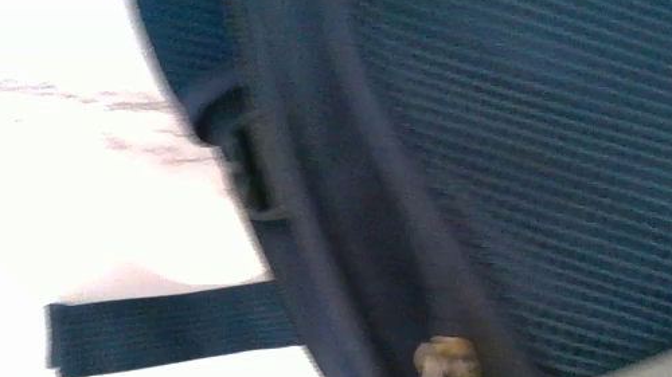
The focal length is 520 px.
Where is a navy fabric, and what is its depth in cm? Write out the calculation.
Location: (104, 337)
Edge pixels: (167, 296), (174, 363)
Size in pixels = sqrt((174 - 167)^2 + (363 - 296)^2) = 67 px
Physical size: about 2.5 cm
Depth = focal length * physical size / size in pixels = 520 * 2.5 / 67 = 19.4 cm
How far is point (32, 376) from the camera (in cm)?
20.4
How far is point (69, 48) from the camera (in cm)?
20.1
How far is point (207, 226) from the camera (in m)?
0.193
